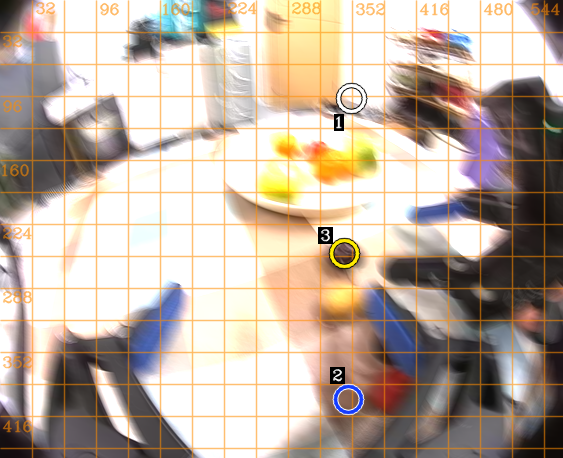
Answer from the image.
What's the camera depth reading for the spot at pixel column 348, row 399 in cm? around 9.5 centimetres
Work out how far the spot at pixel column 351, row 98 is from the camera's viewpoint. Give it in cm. around 211.4 centimetres
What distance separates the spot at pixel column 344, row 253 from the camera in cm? around 15.5 centimetres
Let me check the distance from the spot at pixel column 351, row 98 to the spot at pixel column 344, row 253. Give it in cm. around 256.9 centimetres
